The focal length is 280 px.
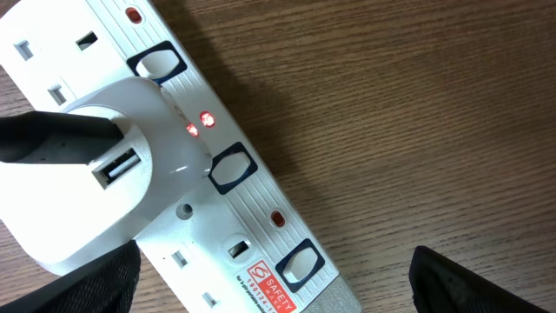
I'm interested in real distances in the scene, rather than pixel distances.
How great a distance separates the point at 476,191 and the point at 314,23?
0.124 meters

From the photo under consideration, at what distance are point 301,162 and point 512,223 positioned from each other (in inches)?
4.77

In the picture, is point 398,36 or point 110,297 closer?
point 110,297

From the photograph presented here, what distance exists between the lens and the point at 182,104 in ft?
0.399

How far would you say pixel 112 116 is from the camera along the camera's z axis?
85 mm

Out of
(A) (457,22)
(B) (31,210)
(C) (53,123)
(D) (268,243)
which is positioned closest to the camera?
(C) (53,123)

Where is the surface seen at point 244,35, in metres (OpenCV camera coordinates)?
(-0.016, -0.061, 0.142)

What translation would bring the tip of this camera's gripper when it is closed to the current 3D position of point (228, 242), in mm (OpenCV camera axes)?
(-20, 3, 28)

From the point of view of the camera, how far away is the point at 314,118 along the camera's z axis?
0.146 metres

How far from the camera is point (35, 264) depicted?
14.5 cm

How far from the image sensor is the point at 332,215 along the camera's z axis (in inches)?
5.86

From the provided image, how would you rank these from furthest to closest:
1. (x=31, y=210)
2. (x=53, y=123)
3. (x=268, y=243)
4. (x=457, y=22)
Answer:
(x=457, y=22), (x=268, y=243), (x=31, y=210), (x=53, y=123)

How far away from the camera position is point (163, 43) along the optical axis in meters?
0.122

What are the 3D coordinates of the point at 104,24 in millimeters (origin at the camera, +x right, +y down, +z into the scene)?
(-71, -54, 116)

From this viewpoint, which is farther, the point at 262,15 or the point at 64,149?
the point at 262,15

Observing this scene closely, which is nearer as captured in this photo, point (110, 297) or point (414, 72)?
point (110, 297)

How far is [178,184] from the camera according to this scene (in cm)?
9.3

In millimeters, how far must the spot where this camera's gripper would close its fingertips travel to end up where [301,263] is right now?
37

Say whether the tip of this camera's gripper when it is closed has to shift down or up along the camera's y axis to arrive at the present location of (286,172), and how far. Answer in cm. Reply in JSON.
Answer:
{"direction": "up", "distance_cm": 2.6}

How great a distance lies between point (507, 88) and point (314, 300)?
14.8 centimetres

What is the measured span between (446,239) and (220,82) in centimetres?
14.6

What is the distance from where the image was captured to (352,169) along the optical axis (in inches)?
5.82

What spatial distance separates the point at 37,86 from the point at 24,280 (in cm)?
10.3

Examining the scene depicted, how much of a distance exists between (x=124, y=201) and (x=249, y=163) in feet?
0.179

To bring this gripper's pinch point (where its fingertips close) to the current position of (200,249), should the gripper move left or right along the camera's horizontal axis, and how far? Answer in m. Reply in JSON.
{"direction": "left", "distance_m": 0.032}

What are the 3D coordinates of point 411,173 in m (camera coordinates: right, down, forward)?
(0.072, 0.009, 0.149)

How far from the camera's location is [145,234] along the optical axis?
0.393ft
